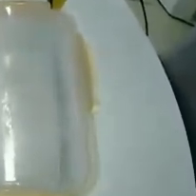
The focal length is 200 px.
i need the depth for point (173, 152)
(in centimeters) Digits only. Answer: 25.3
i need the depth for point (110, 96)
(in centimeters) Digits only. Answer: 25.1
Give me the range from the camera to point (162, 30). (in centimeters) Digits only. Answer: 205.0
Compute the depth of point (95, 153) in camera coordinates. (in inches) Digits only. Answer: 8.1
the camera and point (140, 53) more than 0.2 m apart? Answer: Yes.
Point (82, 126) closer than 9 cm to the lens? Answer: No.
